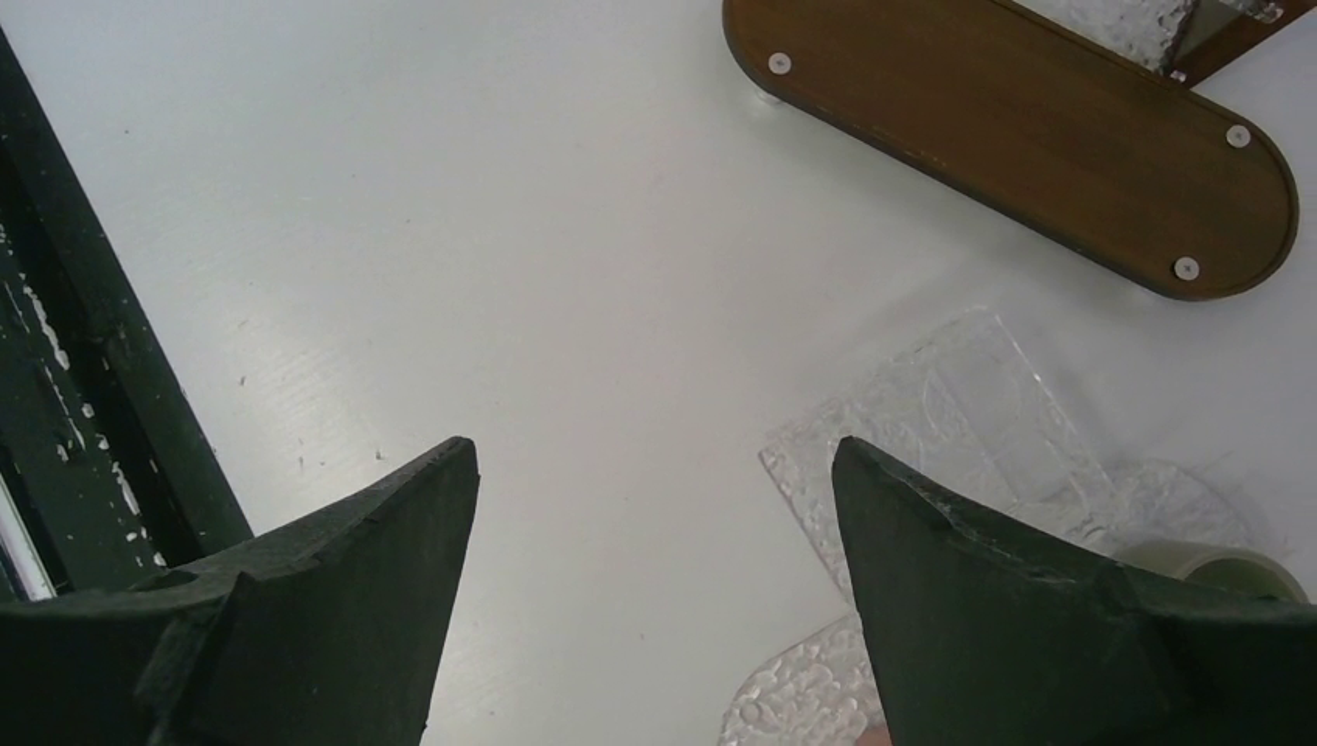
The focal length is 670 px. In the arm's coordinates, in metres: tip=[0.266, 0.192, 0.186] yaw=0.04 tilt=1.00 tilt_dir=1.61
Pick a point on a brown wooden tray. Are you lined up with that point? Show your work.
Brown wooden tray: pixel (1072, 139)
Spot straight below the gripper: (655, 448)
Gap right in the picture ≈ 0.205 m
Gap up in the picture ≈ 0.152 m
Picture right, in the arm's axes = (cos(yaw), sin(yaw)) = (cos(0.04), sin(0.04)) = (0.999, 0.040)
Picture up, in the arm's axes = (-sin(yaw), cos(yaw)) = (-0.040, 0.999)
Move = gap right * picture right + gap up * picture up = 0.205 * (0.999, 0.040) + 0.152 * (-0.040, 0.999) = (0.199, 0.160) m
New position = tip + move = (0.266, 0.192) + (0.199, 0.160) = (0.465, 0.352) m
Length of the move = sqrt(0.199^2 + 0.160^2) = 0.255 m
Lined up (within 0.02 m)? 0.255 >= 0.02, so no
